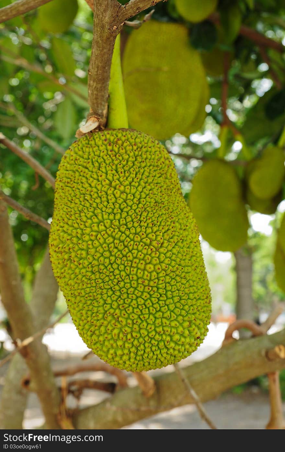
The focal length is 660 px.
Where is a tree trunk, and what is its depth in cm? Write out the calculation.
Position in the image: (244, 286)
Edges: (243, 246), (245, 336)
Apparent span = sqrt((245 - 243)^2 + (336 - 246)^2) = 90 px
True span ≈ 64.3 cm
Distance from the camera = focal length * true span / apparent span = 660 * 64.3 / 90 = 471.5 cm
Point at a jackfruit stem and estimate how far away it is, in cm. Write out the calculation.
Position in the image: (117, 93)
Edges: (117, 36), (117, 128)
Apparent span = 128 - 36 = 92 px
True span ≈ 14.3 cm
Distance from the camera = focal length * true span / apparent span = 660 * 14.3 / 92 = 102.6 cm
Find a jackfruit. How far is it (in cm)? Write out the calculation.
Position in the image: (129, 251)
Edges: (99, 132), (155, 367)
Apparent span = sqrt((155 - 99)^2 + (367 - 132)^2) = 242 px
True span ≈ 35.4 cm
Distance from the camera = focal length * true span / apparent span = 660 * 35.4 / 242 = 96.5 cm
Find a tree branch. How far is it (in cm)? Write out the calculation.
Position in the image: (194, 398)
Edges: (175, 364), (213, 429)
Apparent span = sqrt((213 - 175)^2 + (429 - 364)^2) = 75 px
True span ≈ 14.3 cm
Distance from the camera = focal length * true span / apparent span = 660 * 14.3 / 75 = 125.8 cm
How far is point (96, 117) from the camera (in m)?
1.001
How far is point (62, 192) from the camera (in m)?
0.996
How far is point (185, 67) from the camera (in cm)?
155.2
